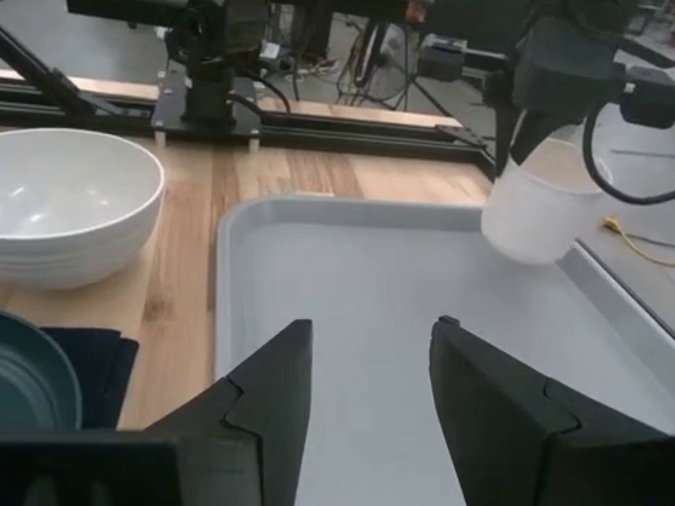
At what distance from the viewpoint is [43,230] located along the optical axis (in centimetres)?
34.7

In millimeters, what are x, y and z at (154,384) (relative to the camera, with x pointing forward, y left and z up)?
(280, 111, -80)

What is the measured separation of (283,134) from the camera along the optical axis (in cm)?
57.3

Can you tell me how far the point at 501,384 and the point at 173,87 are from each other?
63.3 cm

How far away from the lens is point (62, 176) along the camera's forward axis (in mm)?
361

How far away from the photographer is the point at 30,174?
35.0 cm

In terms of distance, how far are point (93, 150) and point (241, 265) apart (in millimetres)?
148

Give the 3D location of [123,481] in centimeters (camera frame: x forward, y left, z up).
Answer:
(3.6, 1.7, -1.8)

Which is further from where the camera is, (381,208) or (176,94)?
(176,94)

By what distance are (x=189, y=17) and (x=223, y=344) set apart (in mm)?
361

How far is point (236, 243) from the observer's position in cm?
39.1

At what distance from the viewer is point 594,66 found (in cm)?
29.6

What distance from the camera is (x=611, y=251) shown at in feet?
7.983

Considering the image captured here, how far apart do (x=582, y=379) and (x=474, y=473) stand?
1.028ft

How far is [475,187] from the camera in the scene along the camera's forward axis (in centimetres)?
59.1

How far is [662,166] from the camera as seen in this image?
3565 mm

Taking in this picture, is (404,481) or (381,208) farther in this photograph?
(381,208)

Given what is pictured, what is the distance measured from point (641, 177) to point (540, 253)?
3.516 meters

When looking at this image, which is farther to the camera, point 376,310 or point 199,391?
point 376,310

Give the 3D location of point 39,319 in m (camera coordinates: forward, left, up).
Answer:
(0.301, 0.197, -0.044)

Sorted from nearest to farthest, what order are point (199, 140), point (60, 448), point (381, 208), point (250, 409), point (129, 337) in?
1. point (60, 448)
2. point (250, 409)
3. point (129, 337)
4. point (381, 208)
5. point (199, 140)

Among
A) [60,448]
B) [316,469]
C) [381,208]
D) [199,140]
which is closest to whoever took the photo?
[60,448]

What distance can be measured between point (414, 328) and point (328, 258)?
0.099 m
